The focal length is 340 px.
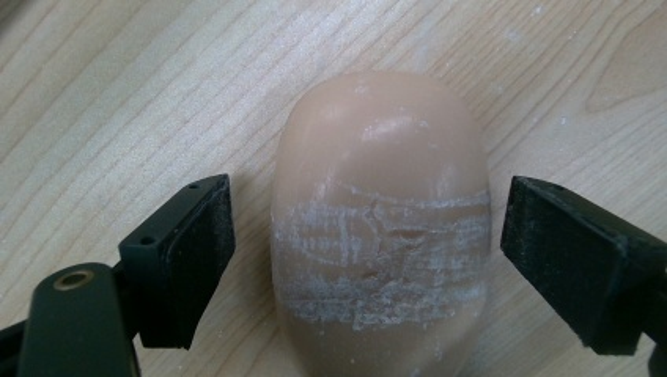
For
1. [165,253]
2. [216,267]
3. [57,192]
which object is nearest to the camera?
[165,253]

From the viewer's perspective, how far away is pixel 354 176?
71 mm

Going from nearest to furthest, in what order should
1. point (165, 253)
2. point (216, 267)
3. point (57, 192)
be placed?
point (165, 253) → point (216, 267) → point (57, 192)

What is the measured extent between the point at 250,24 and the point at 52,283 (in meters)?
0.08

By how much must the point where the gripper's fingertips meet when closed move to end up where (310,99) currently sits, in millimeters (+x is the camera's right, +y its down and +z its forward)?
(-15, -23, -31)

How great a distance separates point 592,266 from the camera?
6.5cm

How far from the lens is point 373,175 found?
0.07 m

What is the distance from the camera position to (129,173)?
10.2cm

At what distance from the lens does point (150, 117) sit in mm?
100

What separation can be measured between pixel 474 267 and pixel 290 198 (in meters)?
0.04

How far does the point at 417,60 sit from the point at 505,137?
0.117 ft

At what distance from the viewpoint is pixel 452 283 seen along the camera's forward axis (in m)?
0.08

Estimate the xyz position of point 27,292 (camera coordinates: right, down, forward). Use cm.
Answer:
(-9.6, 3.3, 10.6)

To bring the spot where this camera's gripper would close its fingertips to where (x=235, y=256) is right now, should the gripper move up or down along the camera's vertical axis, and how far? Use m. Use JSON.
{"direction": "down", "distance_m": 0.019}

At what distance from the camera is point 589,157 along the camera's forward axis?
0.10 m

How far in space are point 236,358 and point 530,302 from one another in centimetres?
9.9

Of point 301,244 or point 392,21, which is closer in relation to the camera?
point 301,244

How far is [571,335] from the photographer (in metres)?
0.11

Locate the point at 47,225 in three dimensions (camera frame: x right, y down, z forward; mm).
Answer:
(-87, 11, 104)

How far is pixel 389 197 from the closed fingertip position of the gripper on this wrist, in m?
0.04

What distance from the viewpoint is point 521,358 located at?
0.12m

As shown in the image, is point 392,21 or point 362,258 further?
point 392,21

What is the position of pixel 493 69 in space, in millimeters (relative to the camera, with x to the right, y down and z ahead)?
(47, -35, 101)

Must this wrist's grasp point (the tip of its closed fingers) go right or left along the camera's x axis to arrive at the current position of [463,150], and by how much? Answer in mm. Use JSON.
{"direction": "right", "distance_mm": 19}

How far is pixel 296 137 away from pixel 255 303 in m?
0.06

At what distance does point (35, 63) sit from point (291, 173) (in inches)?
3.37
